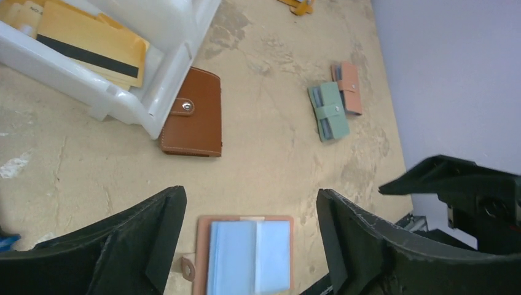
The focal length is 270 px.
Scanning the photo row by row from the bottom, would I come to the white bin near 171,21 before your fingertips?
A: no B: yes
A

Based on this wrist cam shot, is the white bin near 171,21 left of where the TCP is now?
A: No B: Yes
B

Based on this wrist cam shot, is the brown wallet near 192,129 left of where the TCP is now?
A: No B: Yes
B

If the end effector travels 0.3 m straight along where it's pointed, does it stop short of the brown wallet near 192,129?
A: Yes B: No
B

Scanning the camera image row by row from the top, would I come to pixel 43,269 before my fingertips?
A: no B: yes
A

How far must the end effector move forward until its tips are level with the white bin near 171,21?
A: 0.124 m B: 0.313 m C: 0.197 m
C

